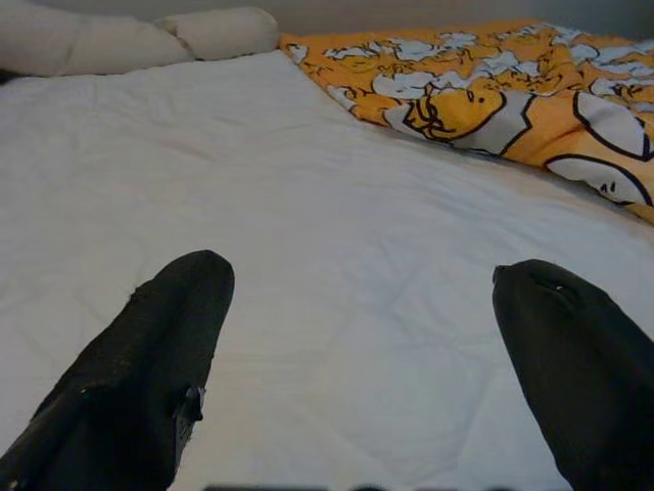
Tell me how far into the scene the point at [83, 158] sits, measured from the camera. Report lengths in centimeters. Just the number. 62.6
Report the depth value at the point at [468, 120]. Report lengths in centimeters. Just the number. 55.7
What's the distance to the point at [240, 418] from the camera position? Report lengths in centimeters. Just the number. 29.3
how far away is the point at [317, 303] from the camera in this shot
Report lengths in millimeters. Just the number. 375
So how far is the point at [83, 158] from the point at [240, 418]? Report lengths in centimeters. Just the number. 52.1
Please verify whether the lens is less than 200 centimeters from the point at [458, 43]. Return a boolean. true
